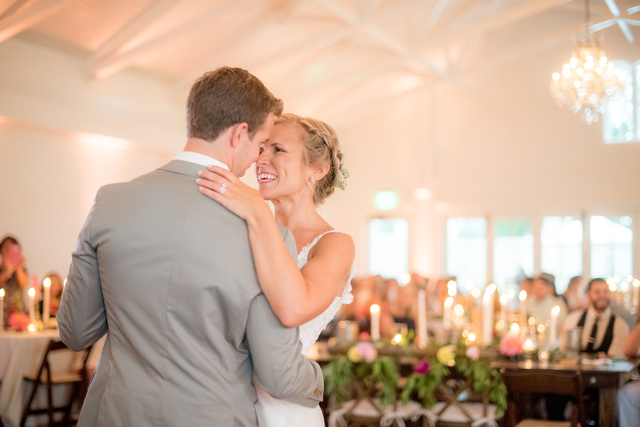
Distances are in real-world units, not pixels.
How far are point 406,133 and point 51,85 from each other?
24.4 ft

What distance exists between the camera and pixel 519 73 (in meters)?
11.2

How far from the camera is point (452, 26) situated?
361 inches

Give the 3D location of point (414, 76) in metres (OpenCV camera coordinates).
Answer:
(1.93, -2.81, 11.35)

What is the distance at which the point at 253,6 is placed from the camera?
7.21 meters

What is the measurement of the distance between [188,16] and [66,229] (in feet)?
11.2

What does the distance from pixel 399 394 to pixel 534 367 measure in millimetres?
1091

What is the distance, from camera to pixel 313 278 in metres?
1.50

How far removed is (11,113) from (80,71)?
110 cm

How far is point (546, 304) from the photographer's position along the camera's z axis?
24.9 ft

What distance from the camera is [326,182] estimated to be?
7.14 ft

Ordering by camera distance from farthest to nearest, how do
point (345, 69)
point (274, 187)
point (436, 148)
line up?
point (436, 148), point (345, 69), point (274, 187)

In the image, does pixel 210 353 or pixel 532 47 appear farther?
pixel 532 47

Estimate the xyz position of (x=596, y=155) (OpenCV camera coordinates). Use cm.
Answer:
(525, -111, 1054)

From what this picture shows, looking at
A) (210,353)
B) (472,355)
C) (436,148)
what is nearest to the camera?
(210,353)

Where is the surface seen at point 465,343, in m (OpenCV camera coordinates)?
(1.16, 1.04, 4.43)

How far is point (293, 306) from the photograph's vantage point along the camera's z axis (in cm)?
132

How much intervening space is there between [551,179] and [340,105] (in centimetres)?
443

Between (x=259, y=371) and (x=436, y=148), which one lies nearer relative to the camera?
(x=259, y=371)

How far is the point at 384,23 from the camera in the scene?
8742 millimetres

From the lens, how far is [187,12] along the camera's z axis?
6.82 meters

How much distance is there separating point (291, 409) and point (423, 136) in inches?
424

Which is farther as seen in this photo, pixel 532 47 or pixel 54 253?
pixel 532 47
